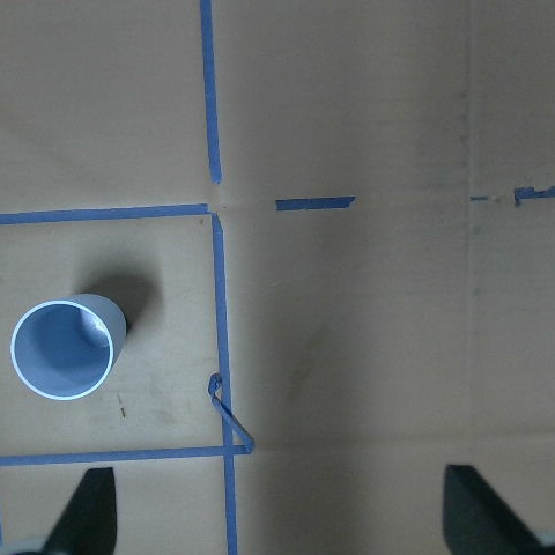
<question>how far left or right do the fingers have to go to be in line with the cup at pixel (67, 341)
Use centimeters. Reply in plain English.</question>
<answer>Around 17.3 centimetres left.</answer>
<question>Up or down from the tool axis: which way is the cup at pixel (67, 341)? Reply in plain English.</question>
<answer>You'd move down.</answer>
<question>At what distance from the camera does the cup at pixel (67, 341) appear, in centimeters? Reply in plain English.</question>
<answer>I'd estimate 49.4 centimetres.</answer>
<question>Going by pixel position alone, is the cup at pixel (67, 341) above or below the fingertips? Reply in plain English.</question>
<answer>The cup at pixel (67, 341) appears above the fingertips in the picture.</answer>
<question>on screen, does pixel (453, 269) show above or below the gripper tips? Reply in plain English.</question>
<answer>In the image, pixel (453, 269) is above the gripper tips.</answer>
